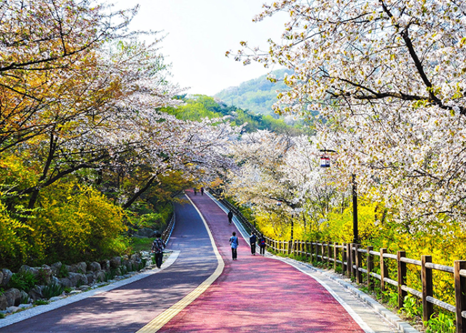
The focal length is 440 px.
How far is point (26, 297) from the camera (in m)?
10.289
